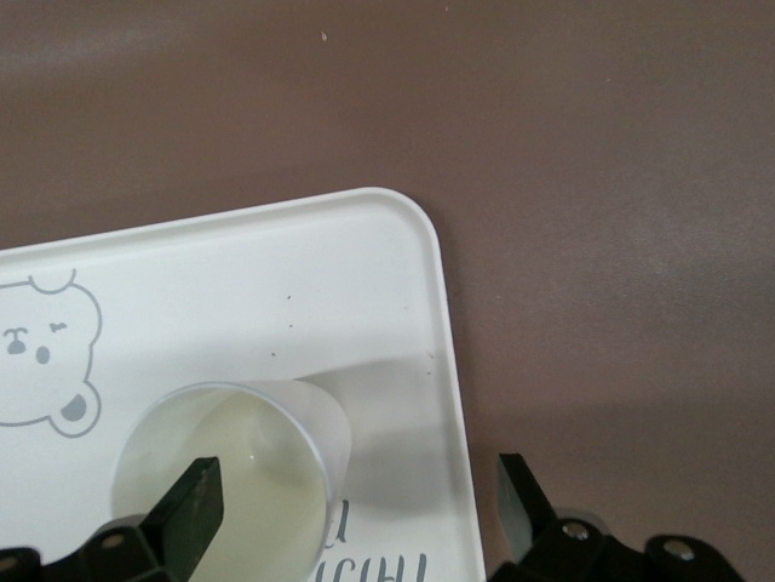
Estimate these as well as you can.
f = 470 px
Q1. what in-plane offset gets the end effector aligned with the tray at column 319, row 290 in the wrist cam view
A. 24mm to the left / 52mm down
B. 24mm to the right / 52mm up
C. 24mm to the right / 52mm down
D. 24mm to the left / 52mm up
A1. D.

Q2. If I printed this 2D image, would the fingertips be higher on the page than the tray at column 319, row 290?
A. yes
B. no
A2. B.

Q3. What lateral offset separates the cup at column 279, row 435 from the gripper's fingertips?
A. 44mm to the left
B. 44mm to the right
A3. A.

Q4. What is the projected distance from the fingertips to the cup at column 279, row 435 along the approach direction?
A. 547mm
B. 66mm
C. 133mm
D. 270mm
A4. B.

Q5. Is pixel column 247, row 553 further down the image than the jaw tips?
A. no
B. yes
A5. B.

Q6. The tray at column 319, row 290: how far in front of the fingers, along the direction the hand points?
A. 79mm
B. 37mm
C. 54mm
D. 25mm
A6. A.

